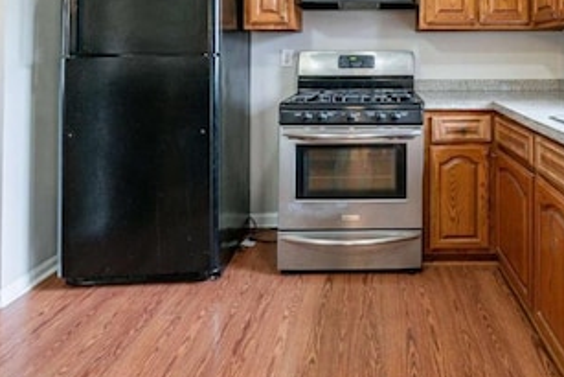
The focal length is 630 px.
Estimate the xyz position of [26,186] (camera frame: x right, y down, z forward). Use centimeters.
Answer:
(-120, -2, 328)

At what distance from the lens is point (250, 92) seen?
4.05m

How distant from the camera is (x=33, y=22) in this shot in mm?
3272

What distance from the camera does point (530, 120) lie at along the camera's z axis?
2321mm

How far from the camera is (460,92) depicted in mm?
3797

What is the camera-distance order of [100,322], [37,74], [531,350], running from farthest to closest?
[37,74] → [100,322] → [531,350]

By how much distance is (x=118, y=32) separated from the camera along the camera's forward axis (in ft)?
10.3

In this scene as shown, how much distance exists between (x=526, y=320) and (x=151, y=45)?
2141 millimetres

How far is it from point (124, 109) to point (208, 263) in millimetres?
854

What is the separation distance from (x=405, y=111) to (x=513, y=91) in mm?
1086

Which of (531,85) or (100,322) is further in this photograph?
(531,85)

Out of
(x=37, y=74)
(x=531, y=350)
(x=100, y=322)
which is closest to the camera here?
(x=531, y=350)

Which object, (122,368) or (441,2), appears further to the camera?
(441,2)

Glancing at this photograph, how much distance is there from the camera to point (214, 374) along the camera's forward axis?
2296mm

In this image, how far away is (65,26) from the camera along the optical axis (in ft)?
10.2

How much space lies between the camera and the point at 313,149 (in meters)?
3.23

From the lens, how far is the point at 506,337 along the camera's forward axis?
2.39 m

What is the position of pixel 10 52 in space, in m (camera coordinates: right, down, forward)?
(-1.22, -0.63, 3.09)

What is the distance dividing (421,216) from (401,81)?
1.01 metres

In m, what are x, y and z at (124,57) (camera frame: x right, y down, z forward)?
(-0.74, -0.63, 3.15)

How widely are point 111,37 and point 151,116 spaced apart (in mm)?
416

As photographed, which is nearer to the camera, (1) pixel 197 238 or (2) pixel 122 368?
(2) pixel 122 368

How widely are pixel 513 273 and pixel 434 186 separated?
67 cm
